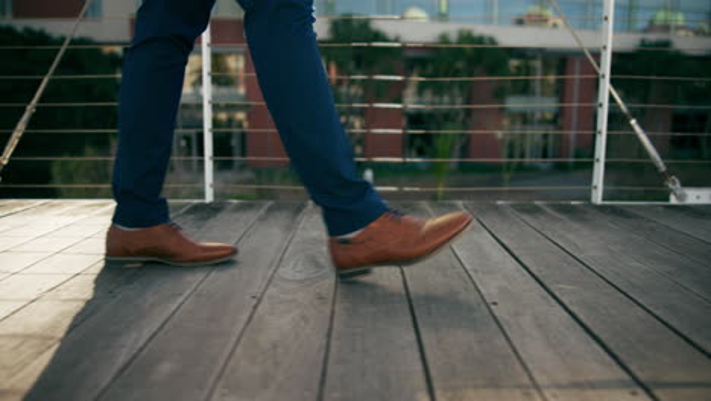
- Please check if the brown dress shoe at column 395, row 242's width goes beyond 0.078 metres.
(A) Yes (B) No
- (A)
- Work out how far the brown dress shoe at column 395, row 242 is from the camera's viewpoint.
(A) 0.82 metres (B) 1.62 metres (C) 3.22 metres
- (B)
- What's the overall length of the brown dress shoe at column 395, row 242?
(A) 0.03 metres (B) 0.30 metres (C) 0.07 metres (D) 0.14 metres
- (B)
- What distance separates the brown dress shoe at column 395, row 242 from the shoe sole at column 404, row 262?
(A) 0.03 metres (B) 0.05 metres
- (B)
- How do the shoe sole at column 404, row 262 and the white support pole at column 207, row 114 compare, which is closer to the camera?
(A) the white support pole (B) the shoe sole
- (B)
- Tell me how long the shoe sole at column 404, row 262 is, end to end.
(A) 0.30 metres (B) 1.22 metres (C) 2.45 metres (D) 0.61 metres
- (A)
